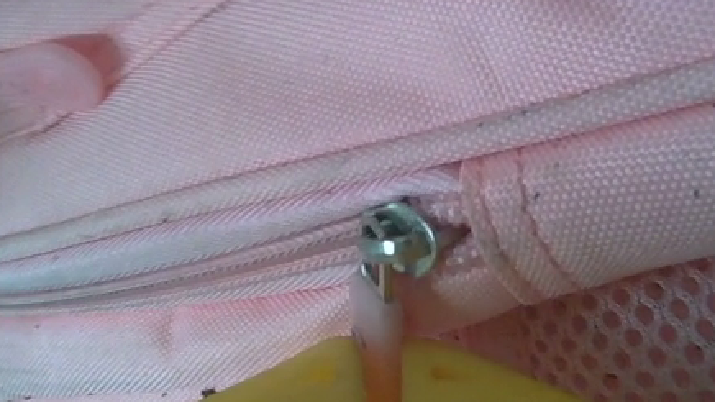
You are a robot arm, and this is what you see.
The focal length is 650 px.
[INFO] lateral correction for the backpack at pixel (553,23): right
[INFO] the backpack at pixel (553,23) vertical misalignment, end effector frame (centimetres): up: 4.9
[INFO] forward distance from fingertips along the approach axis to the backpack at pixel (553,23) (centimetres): 0.9
